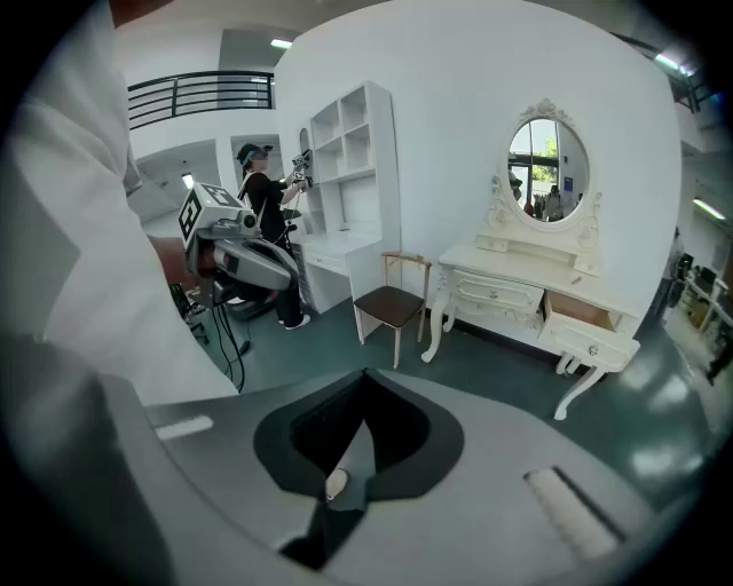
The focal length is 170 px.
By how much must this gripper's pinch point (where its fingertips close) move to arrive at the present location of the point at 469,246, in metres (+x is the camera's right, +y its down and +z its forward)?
(0.650, -0.322, 0.858)

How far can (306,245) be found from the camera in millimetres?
1398

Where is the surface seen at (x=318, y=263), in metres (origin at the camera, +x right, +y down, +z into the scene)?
(-0.376, -0.210, 1.355)

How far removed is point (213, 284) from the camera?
0.582 ft

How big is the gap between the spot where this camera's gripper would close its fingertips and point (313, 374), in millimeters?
1320

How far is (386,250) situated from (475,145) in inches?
38.17

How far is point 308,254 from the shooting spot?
55.56 inches

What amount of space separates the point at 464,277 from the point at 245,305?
2.288 metres

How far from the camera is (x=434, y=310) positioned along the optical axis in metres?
0.983

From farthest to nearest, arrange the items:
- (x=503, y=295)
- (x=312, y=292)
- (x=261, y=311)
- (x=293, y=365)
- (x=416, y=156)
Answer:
(x=261, y=311)
(x=312, y=292)
(x=293, y=365)
(x=416, y=156)
(x=503, y=295)

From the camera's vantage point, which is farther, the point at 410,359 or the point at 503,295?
the point at 410,359

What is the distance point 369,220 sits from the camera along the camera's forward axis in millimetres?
1589

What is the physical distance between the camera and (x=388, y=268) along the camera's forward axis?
1.349m

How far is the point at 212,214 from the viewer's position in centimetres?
16.0

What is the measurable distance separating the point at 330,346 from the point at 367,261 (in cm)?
79.6

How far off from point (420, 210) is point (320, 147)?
41.16 inches

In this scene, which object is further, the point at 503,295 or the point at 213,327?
the point at 213,327

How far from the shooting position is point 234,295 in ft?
0.624

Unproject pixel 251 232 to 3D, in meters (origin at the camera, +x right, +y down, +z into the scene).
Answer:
(-0.165, -0.082, 0.216)

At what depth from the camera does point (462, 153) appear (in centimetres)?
85.7

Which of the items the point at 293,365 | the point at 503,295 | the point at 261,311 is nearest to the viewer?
the point at 503,295

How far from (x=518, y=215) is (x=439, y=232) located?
56.1 cm

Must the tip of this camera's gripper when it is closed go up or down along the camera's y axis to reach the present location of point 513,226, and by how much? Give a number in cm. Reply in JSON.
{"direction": "up", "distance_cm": 43.6}

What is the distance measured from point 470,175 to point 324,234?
1382 millimetres

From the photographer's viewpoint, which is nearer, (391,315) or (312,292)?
(391,315)

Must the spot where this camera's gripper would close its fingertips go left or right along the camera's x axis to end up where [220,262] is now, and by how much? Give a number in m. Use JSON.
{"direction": "left", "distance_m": 0.160}

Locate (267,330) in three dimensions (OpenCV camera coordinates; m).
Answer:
(-1.070, 0.442, 1.709)
